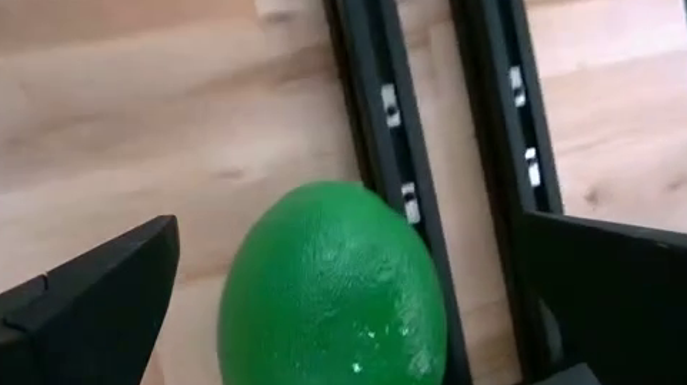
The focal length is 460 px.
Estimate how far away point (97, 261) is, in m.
0.079
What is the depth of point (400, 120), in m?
0.175
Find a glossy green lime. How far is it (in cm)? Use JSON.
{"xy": [333, 322], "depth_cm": 12.4}
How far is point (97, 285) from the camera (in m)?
0.072
